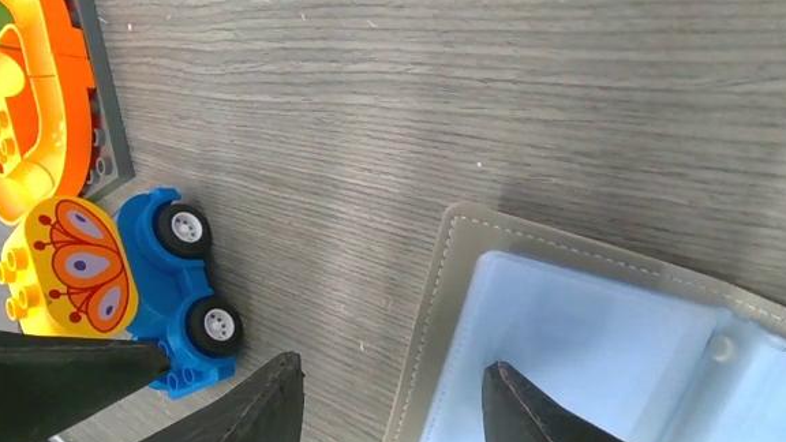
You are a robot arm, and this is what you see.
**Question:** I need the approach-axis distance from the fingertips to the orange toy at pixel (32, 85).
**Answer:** Something like 20.8 cm.

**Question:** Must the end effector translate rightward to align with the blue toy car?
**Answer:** no

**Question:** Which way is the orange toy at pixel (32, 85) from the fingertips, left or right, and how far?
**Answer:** Estimate: 19.6 cm to the left.

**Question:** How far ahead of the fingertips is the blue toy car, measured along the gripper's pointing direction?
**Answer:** 8.0 cm in the pointing direction.

